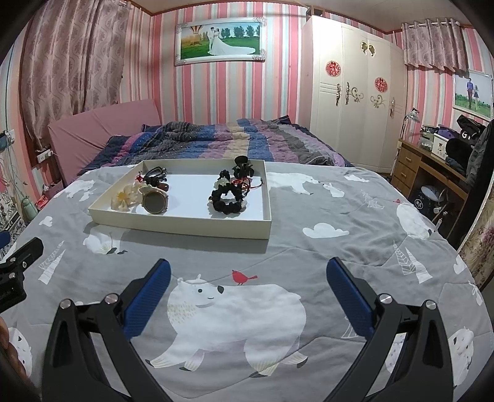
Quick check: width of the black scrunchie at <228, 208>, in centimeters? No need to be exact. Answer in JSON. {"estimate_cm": 6}
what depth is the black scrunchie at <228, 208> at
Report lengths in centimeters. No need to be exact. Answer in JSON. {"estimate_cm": 32}
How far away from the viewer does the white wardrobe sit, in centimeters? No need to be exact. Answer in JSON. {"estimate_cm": 191}
